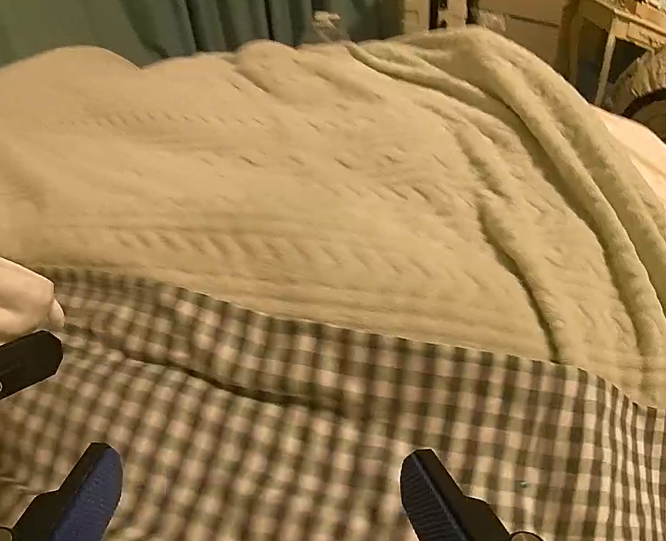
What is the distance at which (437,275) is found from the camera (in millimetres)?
309

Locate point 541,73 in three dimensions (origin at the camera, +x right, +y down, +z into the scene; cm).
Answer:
(26.4, -24.9, 46.7)

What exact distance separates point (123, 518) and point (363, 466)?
15.7 centimetres

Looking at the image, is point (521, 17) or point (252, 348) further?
point (521, 17)

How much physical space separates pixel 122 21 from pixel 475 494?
74.11 inches

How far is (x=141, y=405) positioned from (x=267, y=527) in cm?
12.0

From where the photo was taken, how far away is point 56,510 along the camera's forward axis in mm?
66

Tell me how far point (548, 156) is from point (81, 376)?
47.9 cm

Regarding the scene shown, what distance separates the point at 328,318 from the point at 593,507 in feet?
0.726

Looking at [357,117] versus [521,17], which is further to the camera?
[521,17]

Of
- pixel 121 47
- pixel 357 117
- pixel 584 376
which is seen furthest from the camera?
pixel 121 47

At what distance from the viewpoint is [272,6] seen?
6.136ft

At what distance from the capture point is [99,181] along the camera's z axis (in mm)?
406

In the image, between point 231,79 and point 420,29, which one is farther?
point 420,29

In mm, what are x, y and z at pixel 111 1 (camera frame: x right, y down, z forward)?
(-781, -1082, 1323)

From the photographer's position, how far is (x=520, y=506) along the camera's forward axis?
229 mm

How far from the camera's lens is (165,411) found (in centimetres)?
26.9

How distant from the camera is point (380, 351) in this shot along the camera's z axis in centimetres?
27.7

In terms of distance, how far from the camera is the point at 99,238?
0.342 m

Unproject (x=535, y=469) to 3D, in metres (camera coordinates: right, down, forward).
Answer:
(0.136, 0.121, 0.244)

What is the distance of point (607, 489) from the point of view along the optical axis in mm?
220

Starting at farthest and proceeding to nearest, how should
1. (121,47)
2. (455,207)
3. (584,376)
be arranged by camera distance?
(121,47) → (455,207) → (584,376)

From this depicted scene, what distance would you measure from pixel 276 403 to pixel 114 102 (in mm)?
475
